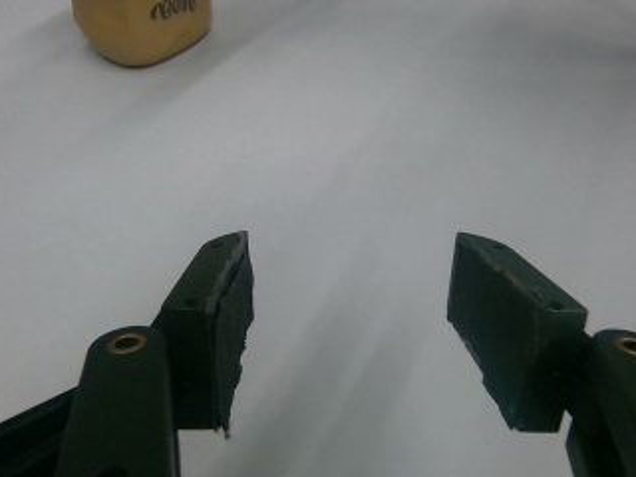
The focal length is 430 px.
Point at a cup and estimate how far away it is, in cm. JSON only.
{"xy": [140, 30], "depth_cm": 25.1}
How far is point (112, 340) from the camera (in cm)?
6.9
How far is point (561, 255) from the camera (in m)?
0.21
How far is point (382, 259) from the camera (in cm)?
20.5
